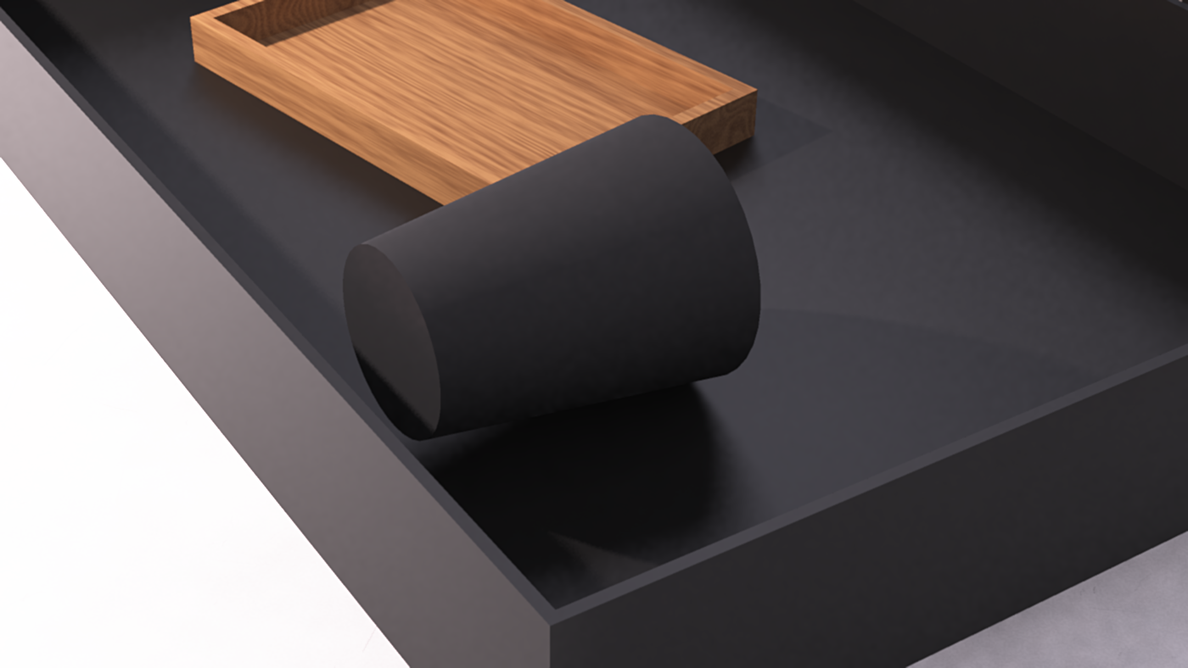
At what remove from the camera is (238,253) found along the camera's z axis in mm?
738

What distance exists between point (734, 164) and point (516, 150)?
0.090m

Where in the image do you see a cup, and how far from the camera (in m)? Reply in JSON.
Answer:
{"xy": [558, 286], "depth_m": 0.595}

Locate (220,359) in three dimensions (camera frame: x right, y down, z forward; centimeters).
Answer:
(-12.0, 0.8, 62.6)

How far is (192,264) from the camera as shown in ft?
2.040

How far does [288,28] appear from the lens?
2.925 ft

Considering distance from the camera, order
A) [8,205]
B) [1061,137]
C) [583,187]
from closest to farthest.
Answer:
[583,187]
[8,205]
[1061,137]

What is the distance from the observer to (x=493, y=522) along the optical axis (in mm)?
609

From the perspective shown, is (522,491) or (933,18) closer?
(522,491)

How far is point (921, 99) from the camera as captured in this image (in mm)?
852

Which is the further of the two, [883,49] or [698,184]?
[883,49]

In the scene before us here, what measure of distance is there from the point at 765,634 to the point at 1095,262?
289 mm

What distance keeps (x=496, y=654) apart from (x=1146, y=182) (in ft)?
1.351

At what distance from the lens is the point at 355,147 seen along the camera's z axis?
0.801 m

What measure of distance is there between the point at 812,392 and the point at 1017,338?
3.30 inches

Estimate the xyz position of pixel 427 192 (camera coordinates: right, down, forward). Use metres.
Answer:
(-0.066, -0.056, 0.775)

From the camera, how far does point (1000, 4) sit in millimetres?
851

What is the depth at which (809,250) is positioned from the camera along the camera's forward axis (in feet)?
2.450
